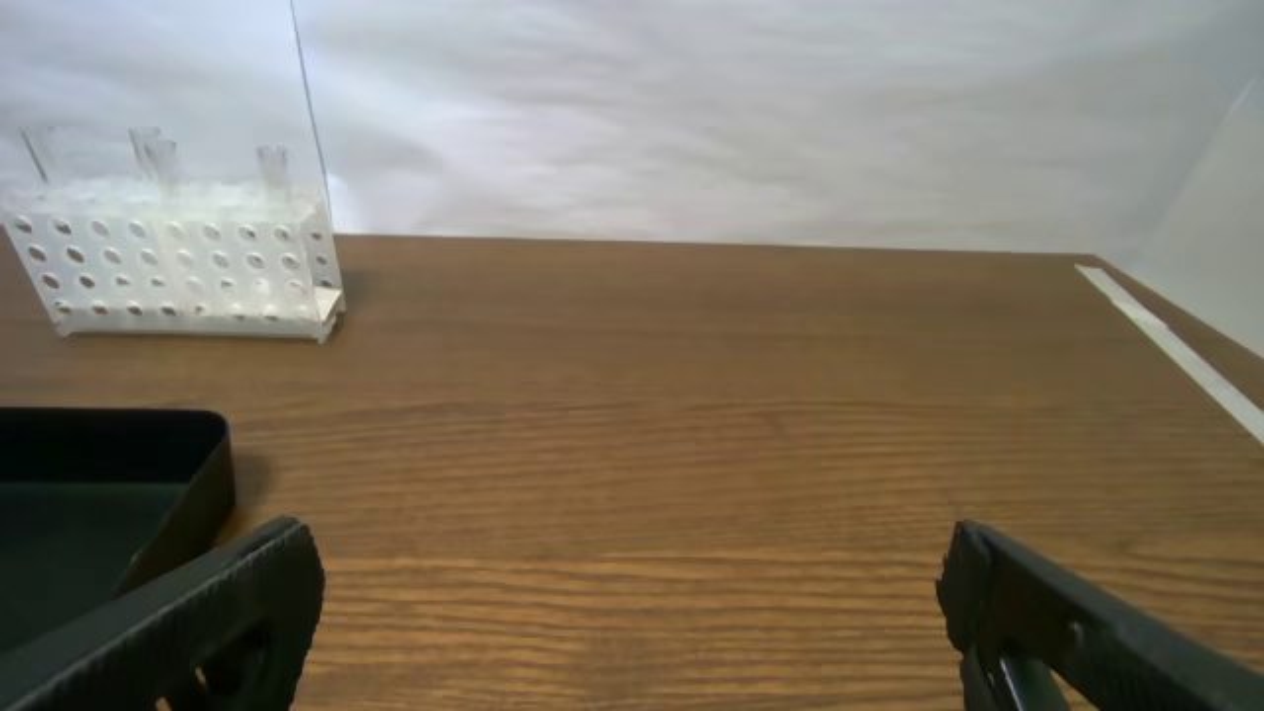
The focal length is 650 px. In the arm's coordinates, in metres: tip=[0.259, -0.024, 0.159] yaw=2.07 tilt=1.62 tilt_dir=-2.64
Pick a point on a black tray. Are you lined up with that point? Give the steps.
Black tray: pixel (115, 474)
Spot straight below the gripper: below the image
Offset right in the image ≈ -0.263 m
Offset up in the image ≈ 0.158 m
Image right, in the arm's axes = (cos(yaw), sin(yaw)) = (cos(2.07), sin(2.07)) = (-0.479, 0.878)
Image up, in the arm's axes = (-sin(yaw), cos(yaw)) = (-0.878, -0.479)
Move = offset right × image right + offset up × image up = -0.263 × (-0.479, 0.878) + 0.158 × (-0.878, -0.479) = (-0.013, -0.307) m
New position = tip + move = (0.259, -0.024) + (-0.013, -0.307) = (0.246, -0.331) m
Length of the move = √((-0.013)² + (-0.307)²) = 0.307 m
Lined up (within 0.02 m)? 0.307 ≥ 0.02, so no
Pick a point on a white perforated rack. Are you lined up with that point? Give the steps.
White perforated rack: pixel (212, 263)
Spot straight below the gripper: below the image
Offset right in the image ≈ -0.282 m
Offset up in the image ≈ 0.293 m
Image right, in the arm's axes = (cos(yaw), sin(yaw)) = (cos(2.07), sin(2.07)) = (-0.479, 0.878)
Image up, in the arm's axes = (-sin(yaw), cos(yaw)) = (-0.878, -0.479)
Move = offset right × image right + offset up × image up = -0.282 × (-0.479, 0.878) + 0.293 × (-0.878, -0.479) = (-0.122, -0.388) m
New position = tip + move = (0.259, -0.024) + (-0.122, -0.388) = (0.137, -0.412) m
Length of the move = √((-0.122)² + (-0.388)²) = 0.407 m
Lined up (within 0.02 m)? 0.407 ≥ 0.02, so no
